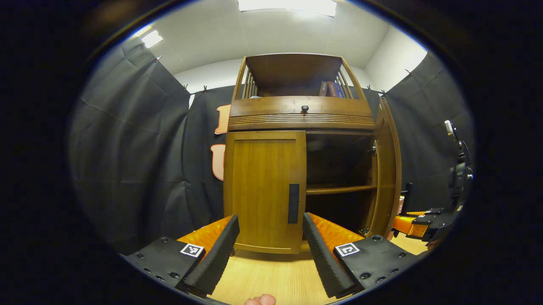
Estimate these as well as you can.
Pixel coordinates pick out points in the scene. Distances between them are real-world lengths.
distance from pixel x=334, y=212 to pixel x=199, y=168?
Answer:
42.8 inches.
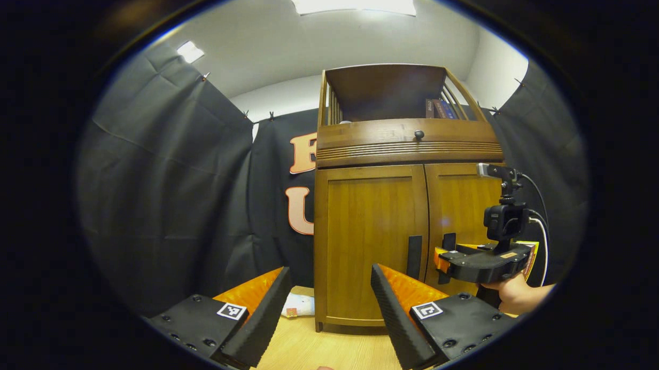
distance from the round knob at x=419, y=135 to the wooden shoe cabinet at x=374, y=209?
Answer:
10.0 inches.
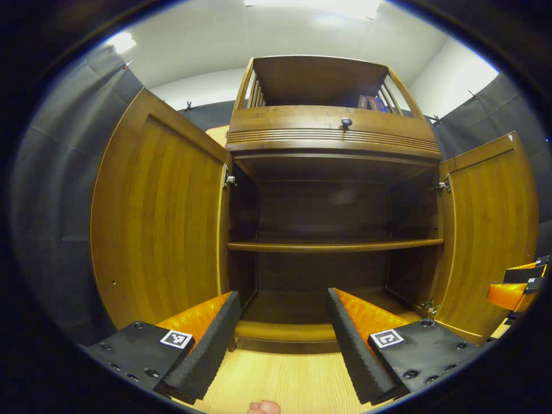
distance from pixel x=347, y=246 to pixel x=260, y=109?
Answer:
17.2 inches.
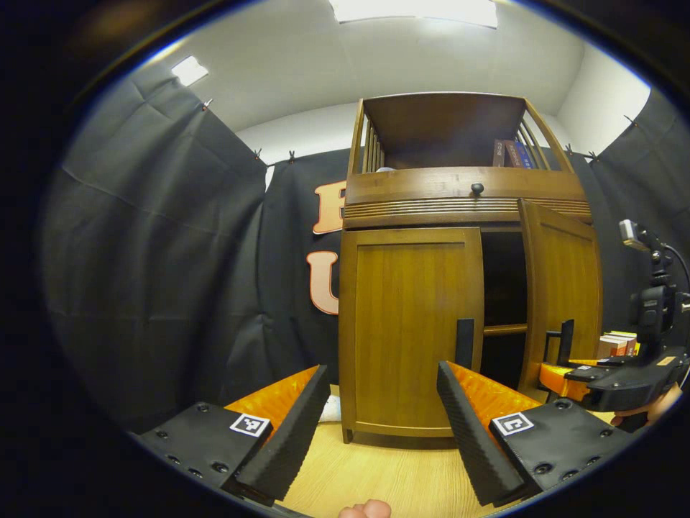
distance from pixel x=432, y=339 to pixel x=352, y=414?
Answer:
11.1 inches.
